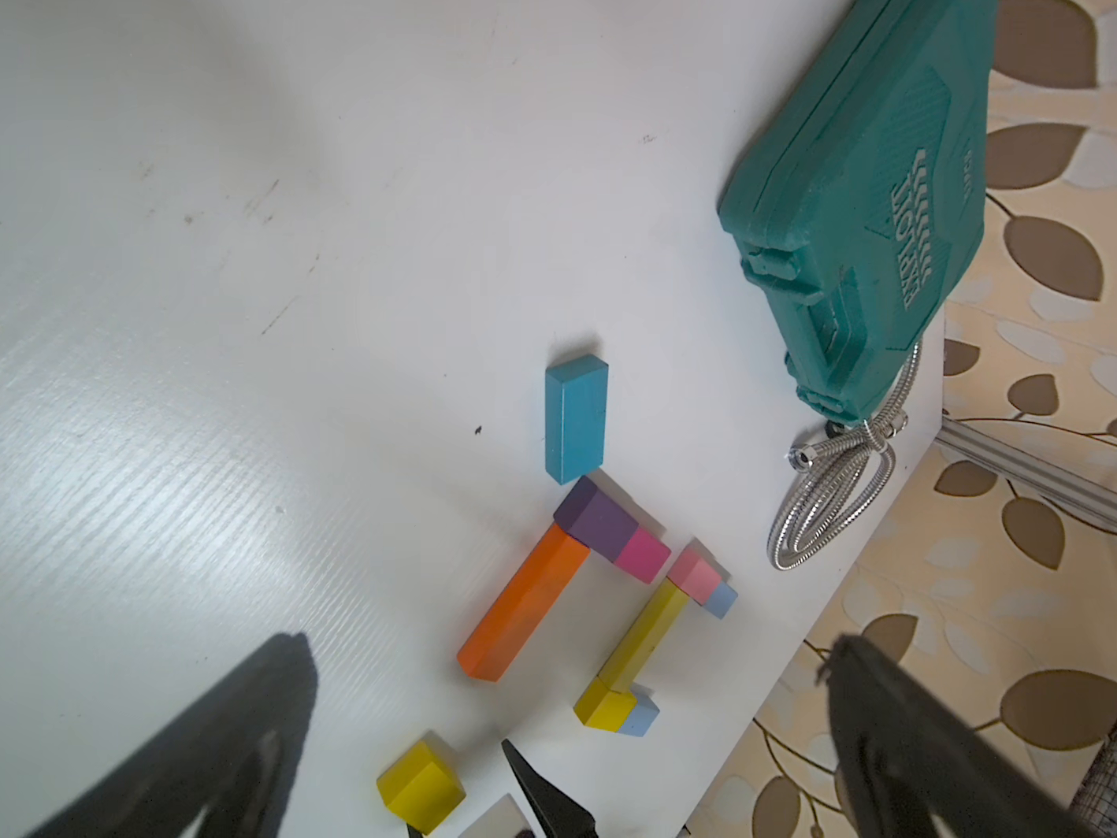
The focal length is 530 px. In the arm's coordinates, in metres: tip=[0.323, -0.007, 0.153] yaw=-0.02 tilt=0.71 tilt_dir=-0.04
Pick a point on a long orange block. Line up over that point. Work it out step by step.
Long orange block: at (495, 643)
Going straight down, the gripper lands at: (319, 370)
Gap right in the image ~ 0.052 m
Gap up in the image ~ -0.173 m
Image right, in the arm's axes = (cos(yaw), sin(yaw)) = (cos(-0.02), sin(-0.02)) = (1.000, -0.020)
Image up, in the arm's axes = (-sin(yaw), cos(yaw)) = (0.020, 1.000)
Move = gap right * image right + gap up * image up = 0.052 * (1.000, -0.020) + (-0.173) * (0.020, 1.000) = (0.049, -0.174) m
Target = tip + move = (0.323, -0.007) + (0.049, -0.174) = (0.372, -0.181) m
Length of the move = sqrt(0.049**2 + (-0.174)**2) = 0.181 m
Lined up before the move (within 0.02 m)? 0.181 >= 0.02, so no
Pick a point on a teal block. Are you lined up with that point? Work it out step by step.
Teal block: at (574, 380)
Going straight down, the gripper lands at: (319, 370)
Gap right in the image ~ 0.106 m
Gap up in the image ~ -0.035 m
Image right, in the arm's axes = (cos(yaw), sin(yaw)) = (cos(-0.02), sin(-0.02)) = (1.000, -0.020)
Image up, in the arm's axes = (-sin(yaw), cos(yaw)) = (0.020, 1.000)
Move = gap right * image right + gap up * image up = 0.106 * (1.000, -0.020) + (-0.035) * (0.020, 1.000) = (0.105, -0.037) m
Target = tip + move = (0.323, -0.007) + (0.105, -0.037) = (0.428, -0.044) m
Length of the move = sqrt(0.105**2 + (-0.037)**2) = 0.111 m
Lined up (within 0.02 m)? 0.111 >= 0.02, so no
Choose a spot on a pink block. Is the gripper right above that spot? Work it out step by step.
Pink block: at (643, 557)
Going straight down, the gripper lands at: (319, 370)
Gap right in the image ~ 0.164 m
Gap up in the image ~ -0.183 m
Image right, in the arm's axes = (cos(yaw), sin(yaw)) = (cos(-0.02), sin(-0.02)) = (1.000, -0.020)
Image up, in the arm's axes = (-sin(yaw), cos(yaw)) = (0.020, 1.000)
Move = gap right * image right + gap up * image up = 0.164 * (1.000, -0.020) + (-0.183) * (0.020, 1.000) = (0.160, -0.186) m
Target = tip + move = (0.323, -0.007) + (0.160, -0.186) = (0.483, -0.193) m
Length of the move = sqrt(0.160**2 + (-0.186)**2) = 0.245 m
Lined up (within 0.02 m)? 0.245 >= 0.02, so no
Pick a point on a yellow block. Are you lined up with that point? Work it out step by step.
Yellow block: at (663, 606)
Going straight down, the gripper lands at: (319, 370)
Gap right in the image ~ 0.195 m
Gap up in the image ~ -0.257 m
Image right, in the arm's axes = (cos(yaw), sin(yaw)) = (cos(-0.02), sin(-0.02)) = (1.000, -0.020)
Image up, in the arm's axes = (-sin(yaw), cos(yaw)) = (0.020, 1.000)
Move = gap right * image right + gap up * image up = 0.195 * (1.000, -0.020) + (-0.257) * (0.020, 1.000) = (0.190, -0.261) m
Target = tip + move = (0.323, -0.007) + (0.190, -0.261) = (0.513, -0.268) m
Length of the move = sqrt(0.190**2 + (-0.261)**2) = 0.323 m
Lined up (within 0.02 m)? 0.323 >= 0.02, so no
